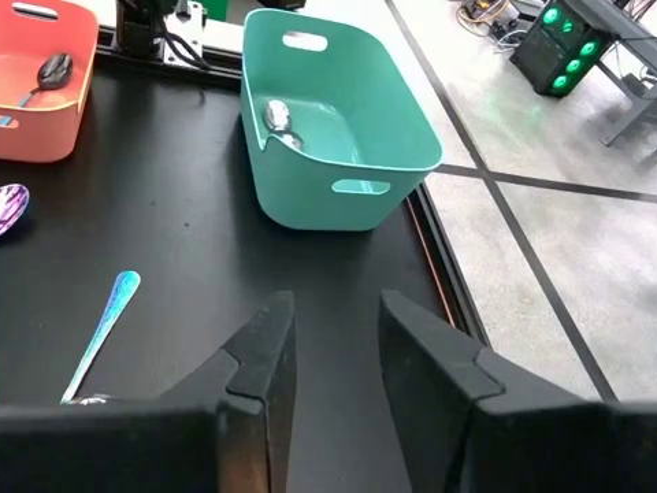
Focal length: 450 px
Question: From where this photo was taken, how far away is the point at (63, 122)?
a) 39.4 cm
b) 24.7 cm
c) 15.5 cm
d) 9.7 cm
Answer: a) 39.4 cm

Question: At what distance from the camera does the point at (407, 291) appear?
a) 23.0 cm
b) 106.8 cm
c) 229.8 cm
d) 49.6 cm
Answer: d) 49.6 cm

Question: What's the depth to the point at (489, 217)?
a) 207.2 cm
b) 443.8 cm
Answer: a) 207.2 cm

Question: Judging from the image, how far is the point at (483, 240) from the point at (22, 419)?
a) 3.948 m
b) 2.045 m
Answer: b) 2.045 m

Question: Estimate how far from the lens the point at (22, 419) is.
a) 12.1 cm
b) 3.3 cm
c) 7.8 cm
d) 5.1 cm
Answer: b) 3.3 cm

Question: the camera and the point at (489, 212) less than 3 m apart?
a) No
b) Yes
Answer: b) Yes

